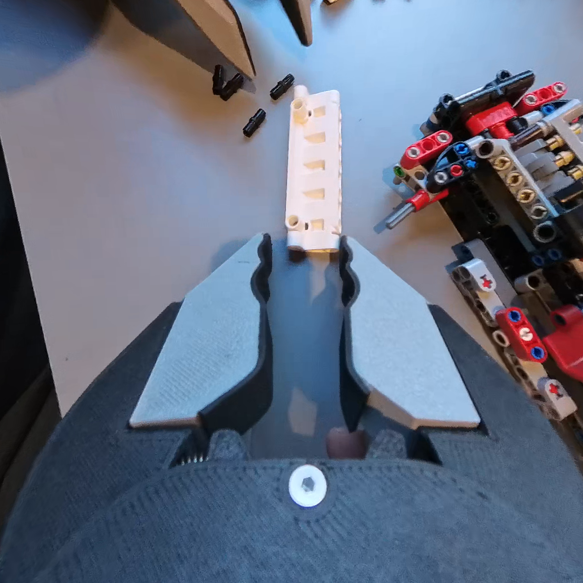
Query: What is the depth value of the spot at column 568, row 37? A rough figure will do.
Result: 17 cm
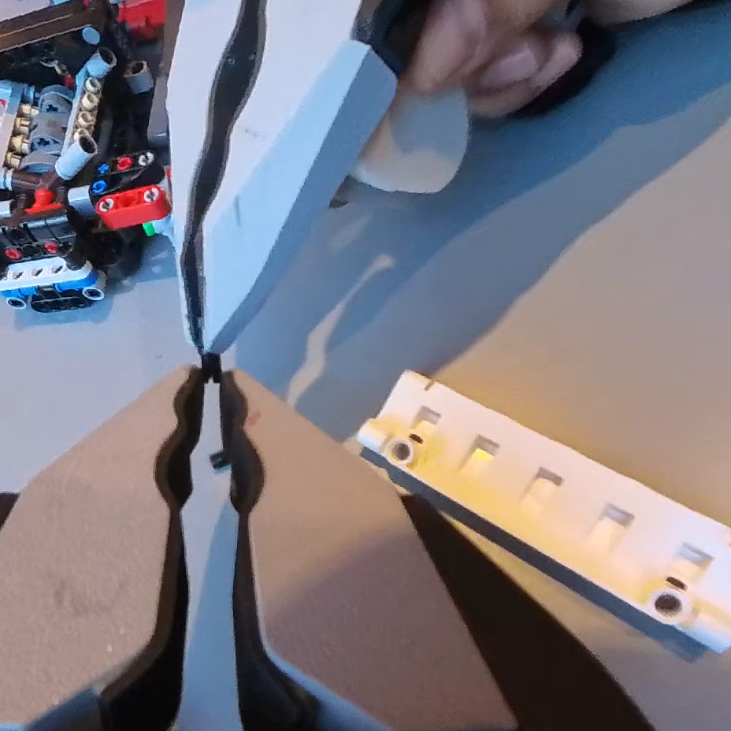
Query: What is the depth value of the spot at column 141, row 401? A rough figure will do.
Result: 11 cm
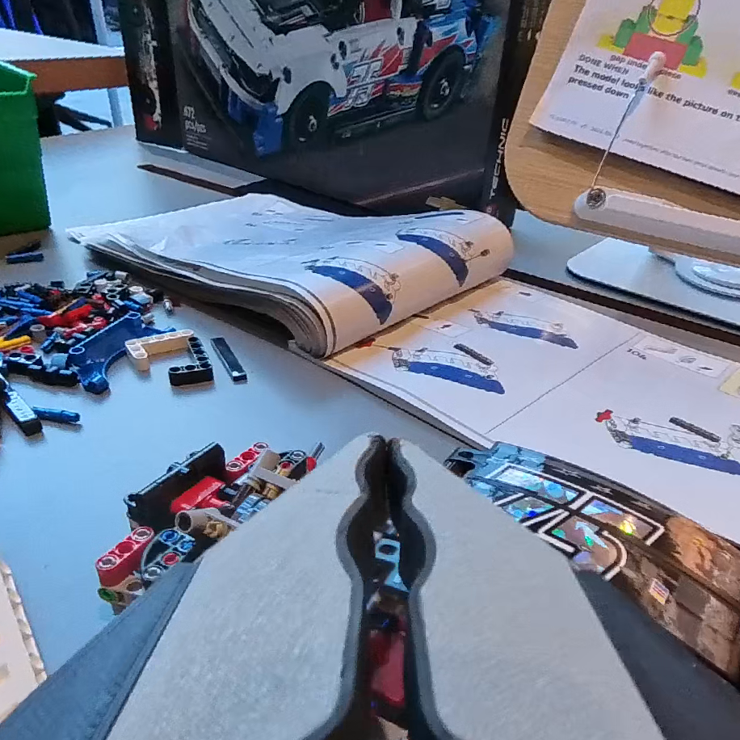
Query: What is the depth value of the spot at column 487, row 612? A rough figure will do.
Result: 8 cm
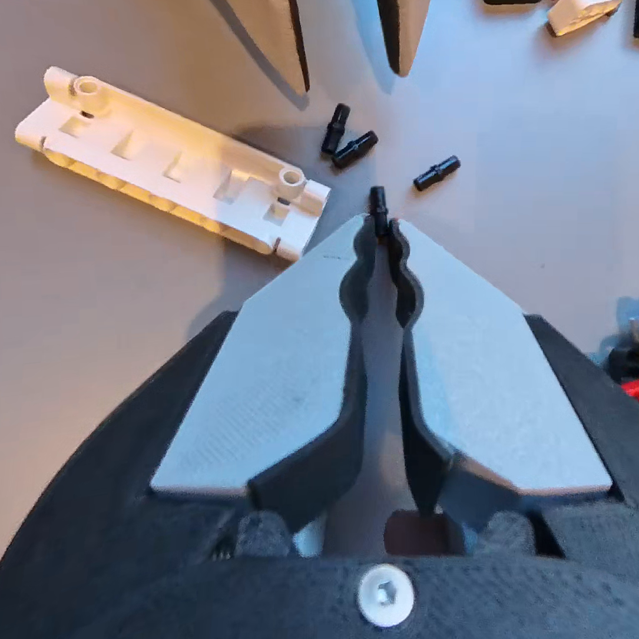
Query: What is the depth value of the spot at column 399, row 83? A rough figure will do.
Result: 15 cm
